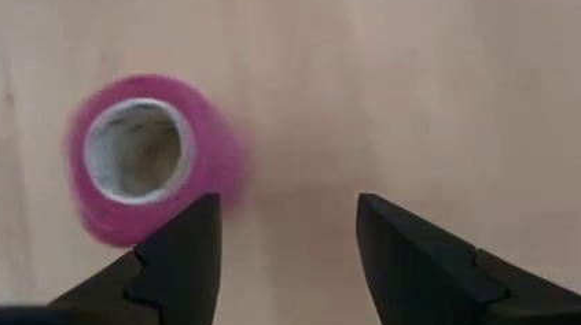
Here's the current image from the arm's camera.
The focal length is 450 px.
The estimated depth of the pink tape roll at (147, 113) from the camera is 13.6 cm.
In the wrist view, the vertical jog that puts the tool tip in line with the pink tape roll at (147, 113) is 1.5 cm up.
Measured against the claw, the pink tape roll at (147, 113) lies left.
